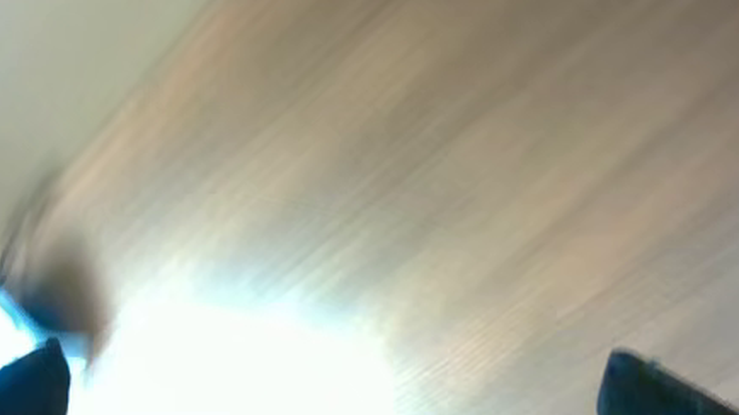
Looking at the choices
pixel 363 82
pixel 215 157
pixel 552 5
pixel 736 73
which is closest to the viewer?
pixel 736 73

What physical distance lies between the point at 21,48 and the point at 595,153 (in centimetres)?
42.1

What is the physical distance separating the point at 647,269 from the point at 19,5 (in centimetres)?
46.0

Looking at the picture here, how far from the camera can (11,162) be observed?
0.470 m

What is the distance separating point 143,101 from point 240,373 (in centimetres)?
26.7

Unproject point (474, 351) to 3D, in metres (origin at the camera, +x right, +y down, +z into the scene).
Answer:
(0.073, 0.101, 0.404)

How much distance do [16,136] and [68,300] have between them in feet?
0.556

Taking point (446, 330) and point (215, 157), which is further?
point (215, 157)

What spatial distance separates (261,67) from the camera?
18.55 inches

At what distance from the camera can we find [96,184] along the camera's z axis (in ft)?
1.717

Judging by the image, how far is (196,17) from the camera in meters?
0.489

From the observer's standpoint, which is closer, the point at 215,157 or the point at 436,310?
the point at 436,310

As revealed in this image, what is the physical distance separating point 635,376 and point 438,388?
0.338 m

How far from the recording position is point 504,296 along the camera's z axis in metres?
0.399

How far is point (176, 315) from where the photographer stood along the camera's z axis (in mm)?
486

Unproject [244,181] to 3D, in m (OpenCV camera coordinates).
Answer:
(-0.109, -0.023, 0.471)

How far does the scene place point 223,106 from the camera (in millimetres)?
481

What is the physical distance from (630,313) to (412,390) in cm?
15.8

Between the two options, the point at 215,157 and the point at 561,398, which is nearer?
the point at 561,398

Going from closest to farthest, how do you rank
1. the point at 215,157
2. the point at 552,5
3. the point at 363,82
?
the point at 552,5 → the point at 363,82 → the point at 215,157

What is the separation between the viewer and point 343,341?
0.436 meters

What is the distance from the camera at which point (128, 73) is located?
1.590 feet

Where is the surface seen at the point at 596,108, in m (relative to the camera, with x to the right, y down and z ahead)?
(0.155, -0.069, 0.385)
